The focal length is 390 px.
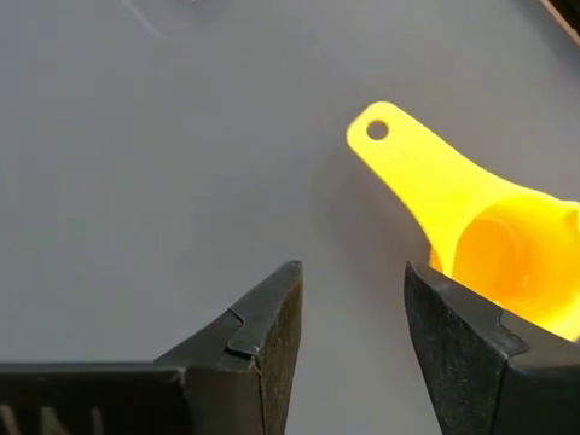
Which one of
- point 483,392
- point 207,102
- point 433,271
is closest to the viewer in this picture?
point 483,392

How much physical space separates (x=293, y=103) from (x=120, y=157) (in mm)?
96

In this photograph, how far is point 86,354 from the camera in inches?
8.75

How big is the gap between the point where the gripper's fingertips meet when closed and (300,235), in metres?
0.12

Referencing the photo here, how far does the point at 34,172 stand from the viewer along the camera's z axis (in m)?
0.21

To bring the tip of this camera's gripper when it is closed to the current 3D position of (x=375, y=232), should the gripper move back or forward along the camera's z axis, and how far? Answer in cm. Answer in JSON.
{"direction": "forward", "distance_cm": 11.5}

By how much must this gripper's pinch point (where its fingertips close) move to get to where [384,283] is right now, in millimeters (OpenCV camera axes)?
(34, 20, 117)

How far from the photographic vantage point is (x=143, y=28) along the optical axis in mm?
212

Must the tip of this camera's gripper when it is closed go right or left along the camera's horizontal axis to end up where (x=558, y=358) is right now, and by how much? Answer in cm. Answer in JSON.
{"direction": "right", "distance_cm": 1.9}

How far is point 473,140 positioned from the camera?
0.22 meters

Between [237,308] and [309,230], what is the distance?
5.74 inches

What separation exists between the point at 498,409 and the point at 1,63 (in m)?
0.26

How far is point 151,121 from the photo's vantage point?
215mm

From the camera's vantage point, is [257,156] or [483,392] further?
[257,156]

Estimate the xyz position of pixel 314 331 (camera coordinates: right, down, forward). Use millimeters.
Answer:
(15, 65, 225)

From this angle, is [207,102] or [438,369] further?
[207,102]

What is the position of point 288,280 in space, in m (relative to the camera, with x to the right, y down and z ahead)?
(0.000, 0.015, 0.090)

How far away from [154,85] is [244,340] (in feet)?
0.61

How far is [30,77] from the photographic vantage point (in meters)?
0.21

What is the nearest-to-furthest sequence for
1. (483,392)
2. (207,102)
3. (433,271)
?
(483,392), (433,271), (207,102)

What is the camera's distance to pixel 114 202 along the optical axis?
0.713 feet

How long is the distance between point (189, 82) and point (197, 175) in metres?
0.05

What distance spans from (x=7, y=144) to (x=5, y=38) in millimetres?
53

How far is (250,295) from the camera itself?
0.273 ft

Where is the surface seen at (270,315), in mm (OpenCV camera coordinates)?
(-4, 18, 73)

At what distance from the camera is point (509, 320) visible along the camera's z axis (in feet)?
0.22

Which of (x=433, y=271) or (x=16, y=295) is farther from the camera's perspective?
(x=16, y=295)
